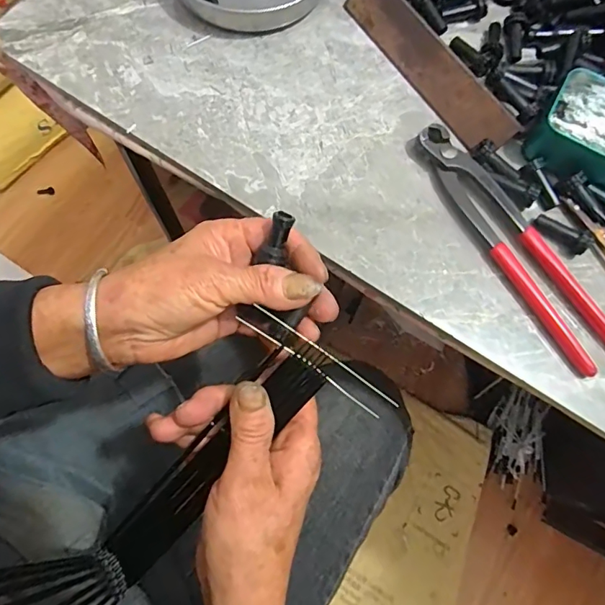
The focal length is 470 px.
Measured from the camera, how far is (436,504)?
3.423 feet

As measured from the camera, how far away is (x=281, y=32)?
37.9 centimetres

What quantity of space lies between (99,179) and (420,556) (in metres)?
1.181

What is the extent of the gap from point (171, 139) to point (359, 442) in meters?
0.305

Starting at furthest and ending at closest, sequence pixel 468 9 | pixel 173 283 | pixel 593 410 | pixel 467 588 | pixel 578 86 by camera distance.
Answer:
1. pixel 467 588
2. pixel 468 9
3. pixel 578 86
4. pixel 593 410
5. pixel 173 283

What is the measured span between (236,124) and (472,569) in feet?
3.517

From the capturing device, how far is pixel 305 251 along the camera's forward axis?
0.277 m

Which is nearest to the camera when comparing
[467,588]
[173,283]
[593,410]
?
[173,283]

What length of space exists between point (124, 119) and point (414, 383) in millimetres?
911

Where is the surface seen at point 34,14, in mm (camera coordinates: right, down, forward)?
(-225, -242, 374)

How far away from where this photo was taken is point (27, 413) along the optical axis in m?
0.454

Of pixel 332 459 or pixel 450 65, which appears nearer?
pixel 450 65

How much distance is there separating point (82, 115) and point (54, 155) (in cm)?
99.2

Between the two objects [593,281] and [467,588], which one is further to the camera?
[467,588]

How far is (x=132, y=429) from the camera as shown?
1.573ft

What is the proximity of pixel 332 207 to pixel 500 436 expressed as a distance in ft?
2.903

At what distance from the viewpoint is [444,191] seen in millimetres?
348

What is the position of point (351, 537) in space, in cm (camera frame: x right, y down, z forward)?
(4.2, 20.3, 42.6)

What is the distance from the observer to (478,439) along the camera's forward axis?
1052 millimetres

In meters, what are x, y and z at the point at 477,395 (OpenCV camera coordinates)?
(0.392, 0.207, 1.087)

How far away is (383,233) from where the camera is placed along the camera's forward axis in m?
0.337

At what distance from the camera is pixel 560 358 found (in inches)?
12.60

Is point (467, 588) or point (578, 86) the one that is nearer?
point (578, 86)
